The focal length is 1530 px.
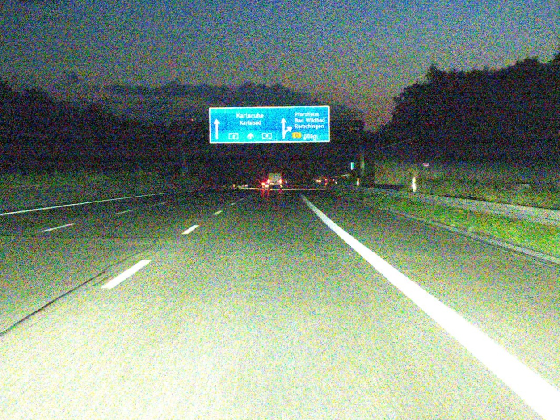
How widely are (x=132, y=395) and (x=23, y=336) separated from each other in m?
3.63

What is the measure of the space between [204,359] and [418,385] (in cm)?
201

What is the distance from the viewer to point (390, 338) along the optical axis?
1395cm

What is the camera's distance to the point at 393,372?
11.7 metres

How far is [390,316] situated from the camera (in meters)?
16.2

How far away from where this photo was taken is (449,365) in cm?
1211

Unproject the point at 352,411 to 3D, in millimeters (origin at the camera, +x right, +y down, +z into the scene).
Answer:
(465, 1287, 9875)

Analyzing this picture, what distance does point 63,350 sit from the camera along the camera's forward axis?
12.8 m

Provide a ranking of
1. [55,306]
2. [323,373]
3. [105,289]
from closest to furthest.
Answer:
[323,373]
[55,306]
[105,289]

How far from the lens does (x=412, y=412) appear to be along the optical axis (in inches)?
385

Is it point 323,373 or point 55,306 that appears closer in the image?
point 323,373

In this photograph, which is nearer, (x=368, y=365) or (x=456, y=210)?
(x=368, y=365)

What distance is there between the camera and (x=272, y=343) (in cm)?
1355

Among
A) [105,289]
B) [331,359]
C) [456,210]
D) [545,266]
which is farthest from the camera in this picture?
[456,210]

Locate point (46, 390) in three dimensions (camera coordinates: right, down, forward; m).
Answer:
(-1.60, 1.23, 10.51)

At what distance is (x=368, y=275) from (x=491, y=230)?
590 inches

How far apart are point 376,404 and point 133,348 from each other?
3404mm

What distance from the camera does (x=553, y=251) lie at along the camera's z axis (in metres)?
28.4

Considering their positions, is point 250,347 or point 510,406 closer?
point 510,406

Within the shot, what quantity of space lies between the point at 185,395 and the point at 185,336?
3548 mm

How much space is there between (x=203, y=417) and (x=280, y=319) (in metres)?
6.24

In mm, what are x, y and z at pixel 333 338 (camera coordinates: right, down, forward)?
(485, 1154, 13901)

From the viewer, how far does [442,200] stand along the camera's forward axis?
5270 cm
